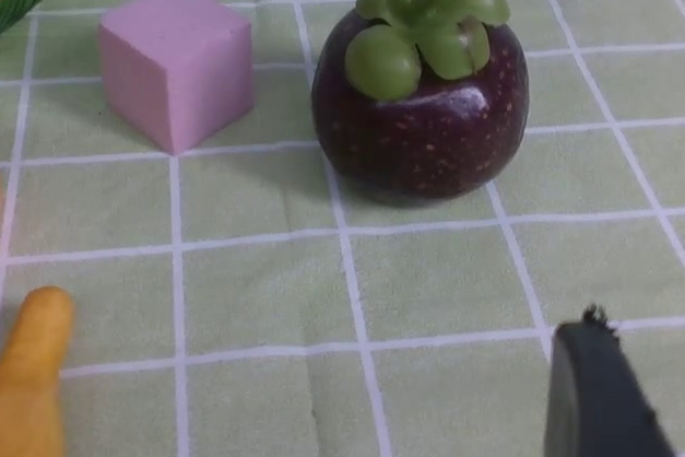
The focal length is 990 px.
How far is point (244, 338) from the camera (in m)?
0.259
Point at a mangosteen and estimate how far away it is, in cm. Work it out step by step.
Pixel: (421, 83)
Edges: (313, 86), (528, 86)
Size in pixels = 528 - 313 = 215 px
True size ≈ 6.0 cm
Depth = focal length · true size / size in pixels = 990 · 6.0 / 215 = 27.6 cm
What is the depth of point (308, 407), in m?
0.244
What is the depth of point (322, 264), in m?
0.278
